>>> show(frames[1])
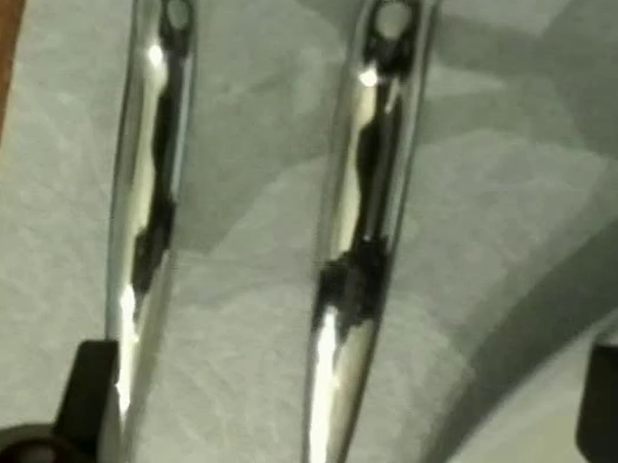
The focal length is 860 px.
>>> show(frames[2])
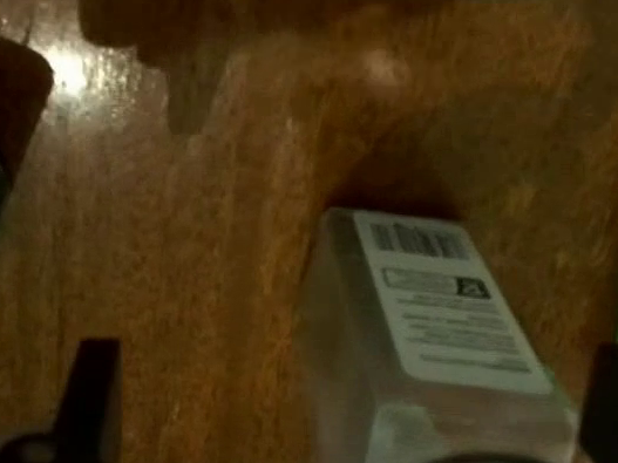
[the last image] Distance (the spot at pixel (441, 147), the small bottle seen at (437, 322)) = 6.6 cm
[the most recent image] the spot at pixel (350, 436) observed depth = 16.4 cm
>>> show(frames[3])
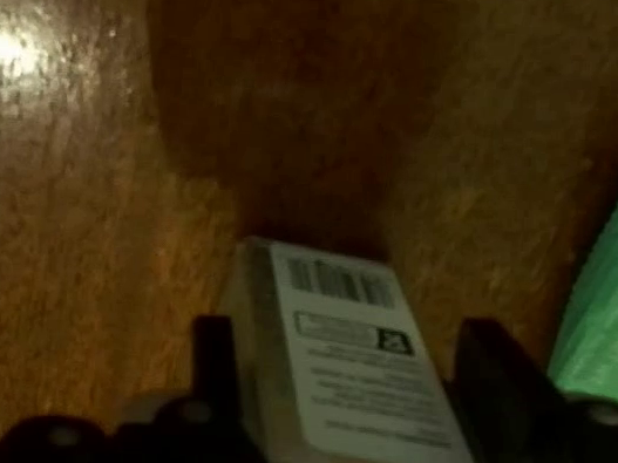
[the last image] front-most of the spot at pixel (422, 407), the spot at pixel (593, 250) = The spot at pixel (422, 407)
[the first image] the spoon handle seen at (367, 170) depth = 18.0 cm
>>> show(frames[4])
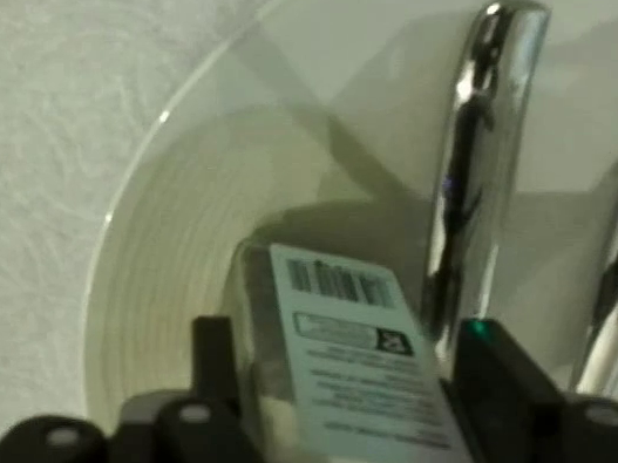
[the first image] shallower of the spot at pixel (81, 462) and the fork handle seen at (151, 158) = The spot at pixel (81, 462)
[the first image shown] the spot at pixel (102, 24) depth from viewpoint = 17.4 cm
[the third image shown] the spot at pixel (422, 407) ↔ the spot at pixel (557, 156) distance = 7.5 cm
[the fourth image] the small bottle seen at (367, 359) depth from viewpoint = 16.5 cm
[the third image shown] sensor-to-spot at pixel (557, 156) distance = 20.2 cm
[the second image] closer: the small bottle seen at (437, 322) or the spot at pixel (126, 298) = The small bottle seen at (437, 322)
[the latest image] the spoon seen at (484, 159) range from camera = 20.8 cm
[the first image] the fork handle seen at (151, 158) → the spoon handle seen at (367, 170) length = 4.5 cm
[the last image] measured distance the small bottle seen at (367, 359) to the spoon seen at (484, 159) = 6.6 cm
